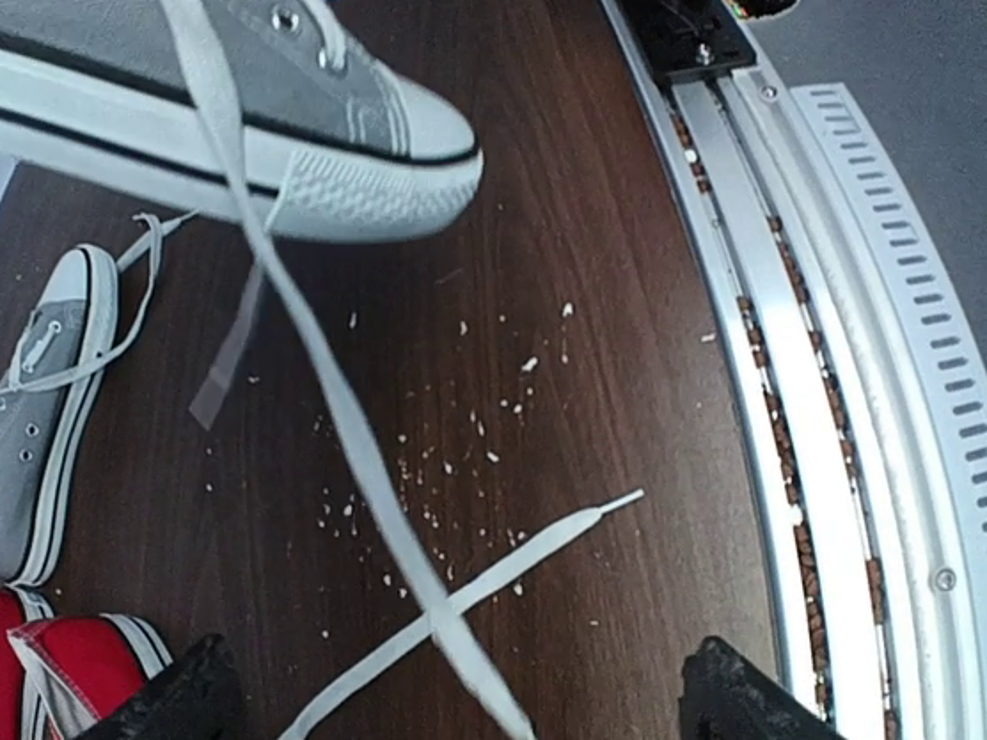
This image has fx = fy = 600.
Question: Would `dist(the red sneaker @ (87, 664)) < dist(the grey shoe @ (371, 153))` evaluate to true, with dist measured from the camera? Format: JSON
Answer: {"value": "no"}

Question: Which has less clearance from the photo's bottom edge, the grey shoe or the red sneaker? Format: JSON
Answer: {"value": "the red sneaker"}

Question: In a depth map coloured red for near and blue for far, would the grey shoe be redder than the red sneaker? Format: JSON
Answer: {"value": "yes"}

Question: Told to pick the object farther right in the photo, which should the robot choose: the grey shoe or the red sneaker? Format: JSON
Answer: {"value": "the grey shoe"}

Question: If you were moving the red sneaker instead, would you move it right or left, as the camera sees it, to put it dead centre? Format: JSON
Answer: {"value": "right"}

